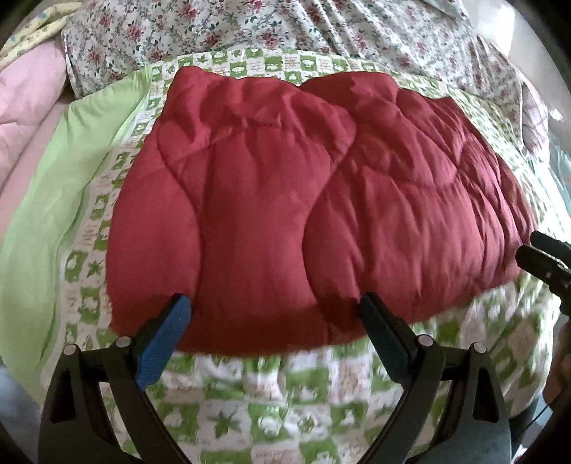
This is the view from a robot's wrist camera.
does the surface at (220,293) sit further than 30 centimeters away from the lens
Answer yes or no. No.
What's the depth of the surface at (267,188) in this frame? Report lengths in centimeters. Somewhere near 13.7 centimeters.
how much behind the surface at (272,197) is the surface at (350,137)
Report lengths in centimeters. Close to 2.7 centimeters.
Estimate the camera's range to the surface at (399,114). Report lengths in centimeters. Looks like 17.4 centimeters.
Quick one: the surface at (408,81) nearer the lens than the surface at (137,300)? Answer yes or no. No.
Judging from the image, how far is the surface at (350,137) from the surface at (137,300)? Report lengths in centimeters. ~19.8 centimeters
Length of the straight line joining the surface at (272,197) and the surface at (408,81)? Report lengths in centimeters. ~56.8 centimeters
How much is the distance from the surface at (399,114) to the surface at (267,188)? Report lengths in centimeters. ~16.6 centimeters
